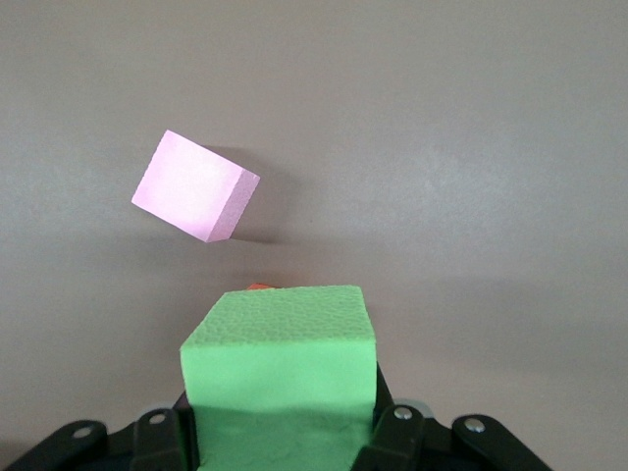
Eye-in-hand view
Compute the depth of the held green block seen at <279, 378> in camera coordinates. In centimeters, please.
11.5
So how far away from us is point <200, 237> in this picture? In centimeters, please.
26.7
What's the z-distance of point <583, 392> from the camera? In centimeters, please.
31.2
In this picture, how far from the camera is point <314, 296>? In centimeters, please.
15.3
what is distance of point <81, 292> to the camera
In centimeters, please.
33.9
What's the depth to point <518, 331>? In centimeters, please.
31.4
